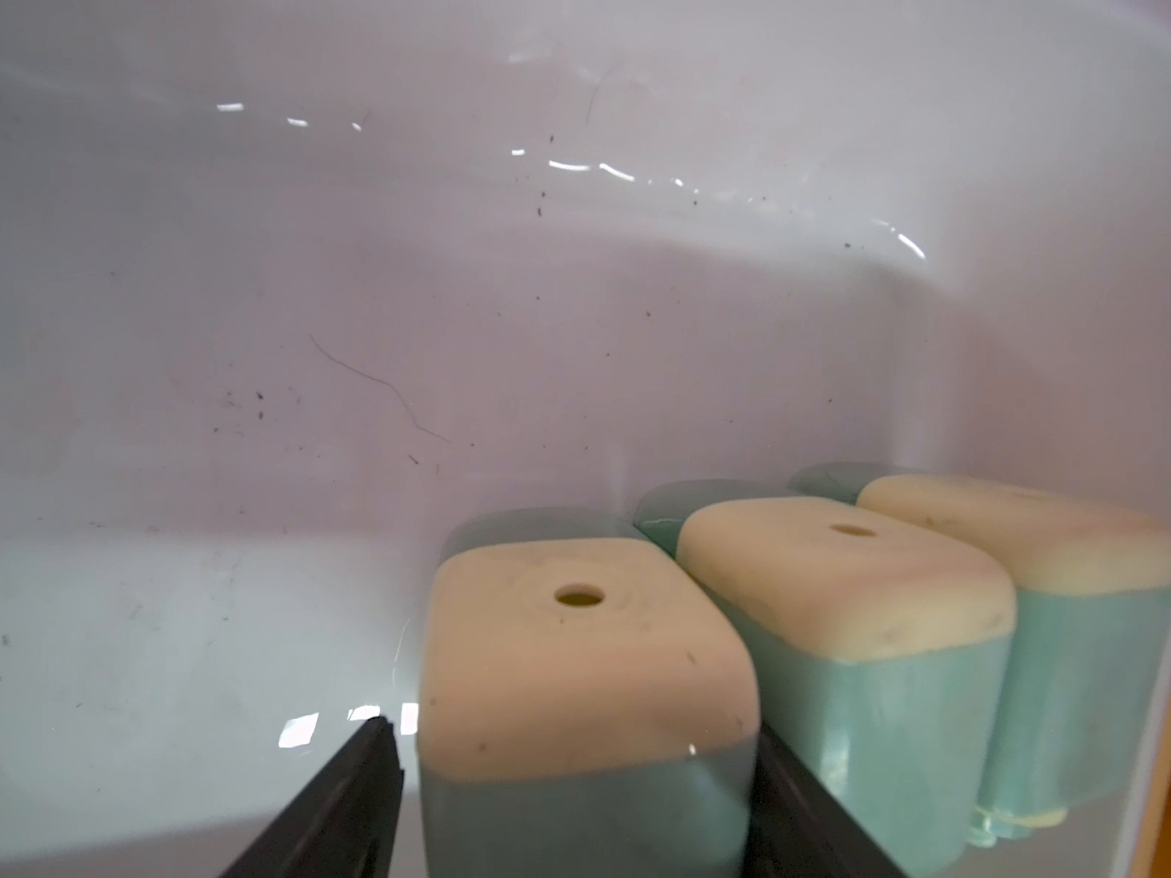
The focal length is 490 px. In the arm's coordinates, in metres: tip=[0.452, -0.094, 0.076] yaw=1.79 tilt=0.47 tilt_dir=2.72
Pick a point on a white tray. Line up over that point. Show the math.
White tray: pixel (877, 230)
Where the gripper would land: (569, 731)
Gap right in the picture ~ 0.121 m
Gap up in the picture ~ 0.113 m
Picture right, in the arm's axes = (cos(yaw), sin(yaw)) = (cos(1.79), sin(1.79)) = (-0.217, 0.976)
Picture up, in the arm's axes = (-sin(yaw), cos(yaw)) = (-0.976, -0.217)
Move = gap right * picture right + gap up * picture up = 0.121 * (-0.217, 0.976) + 0.113 * (-0.976, -0.217) = (-0.137, 0.094) m
New position = tip + move = (0.452, -0.094) + (-0.137, 0.094) = (0.315, 0.000) m
Length of the move = sqrt((-0.137)**2 + 0.094**2) = 0.166 m
Lined up before the move (within 0.02 m)? 0.166 >= 0.02, so no
